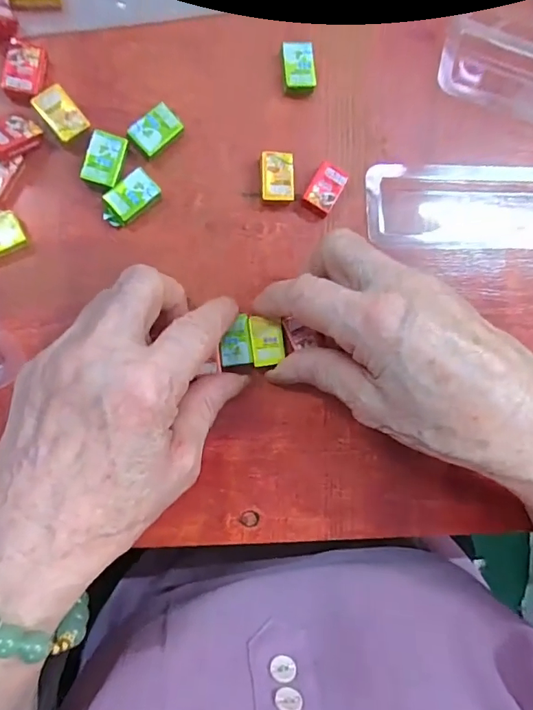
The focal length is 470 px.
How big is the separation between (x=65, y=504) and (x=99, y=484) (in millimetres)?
13

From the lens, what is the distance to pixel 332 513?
0.822 feet

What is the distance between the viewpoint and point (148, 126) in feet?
0.780

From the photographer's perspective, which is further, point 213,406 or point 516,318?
point 516,318

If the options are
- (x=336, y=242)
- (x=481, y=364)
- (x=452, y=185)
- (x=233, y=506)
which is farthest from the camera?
(x=452, y=185)

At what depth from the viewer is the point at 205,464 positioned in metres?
0.237

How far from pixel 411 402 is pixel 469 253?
135 millimetres

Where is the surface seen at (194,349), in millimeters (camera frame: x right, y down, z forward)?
(-29, -2, 190)

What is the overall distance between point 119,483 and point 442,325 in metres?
0.135

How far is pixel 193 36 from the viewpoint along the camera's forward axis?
254 mm

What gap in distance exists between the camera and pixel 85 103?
0.233 metres

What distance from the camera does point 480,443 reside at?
0.183 metres

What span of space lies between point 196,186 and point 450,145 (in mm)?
149

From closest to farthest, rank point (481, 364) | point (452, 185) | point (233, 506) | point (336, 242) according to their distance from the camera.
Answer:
1. point (481, 364)
2. point (336, 242)
3. point (233, 506)
4. point (452, 185)

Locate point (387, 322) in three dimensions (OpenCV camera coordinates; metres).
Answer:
(0.046, -0.012, 0.180)

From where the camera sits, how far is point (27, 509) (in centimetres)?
16.6

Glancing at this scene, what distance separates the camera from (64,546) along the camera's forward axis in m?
0.165

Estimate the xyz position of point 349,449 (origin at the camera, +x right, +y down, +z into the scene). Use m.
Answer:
(0.044, 0.051, 0.254)

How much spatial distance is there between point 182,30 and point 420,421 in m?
0.237

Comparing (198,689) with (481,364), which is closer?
(481,364)

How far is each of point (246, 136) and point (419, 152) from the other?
0.099m

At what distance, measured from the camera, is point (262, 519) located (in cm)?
24.4
